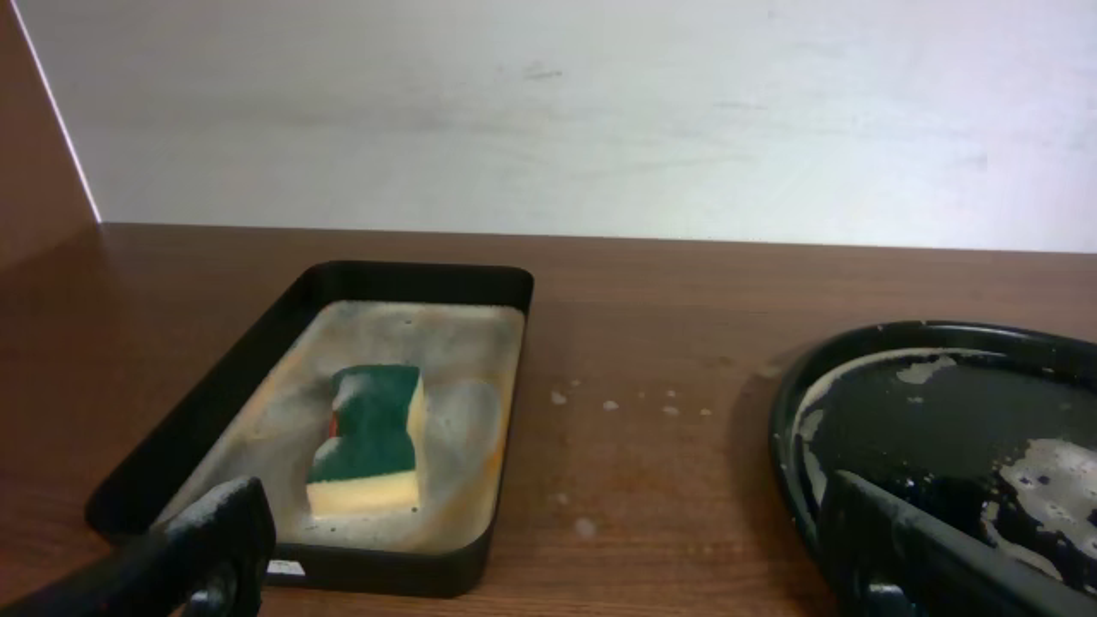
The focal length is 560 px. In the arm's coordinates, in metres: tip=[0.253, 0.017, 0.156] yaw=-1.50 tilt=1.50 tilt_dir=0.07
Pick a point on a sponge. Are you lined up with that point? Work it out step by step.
Sponge: pixel (364, 473)
Going straight down, the gripper lands: below the image
Error right in the image ≈ -0.089 m
Error up in the image ≈ 0.133 m
Image right, in the arm's axes = (cos(yaw), sin(yaw)) = (cos(-1.50), sin(-1.50)) = (0.071, -0.997)
Image up, in the arm's axes = (-sin(yaw), cos(yaw)) = (0.997, 0.071)
Move = error right × image right + error up × image up = -0.089 × (0.071, -0.997) + 0.133 × (0.997, 0.071) = (0.126, 0.098) m
New position = tip + move = (0.253, 0.017) + (0.126, 0.098) = (0.379, 0.115) m
Distance to move = √(0.126² + 0.098²) = 0.160 m
Lined up (within 0.02 m)? 0.160 ≥ 0.02, so no
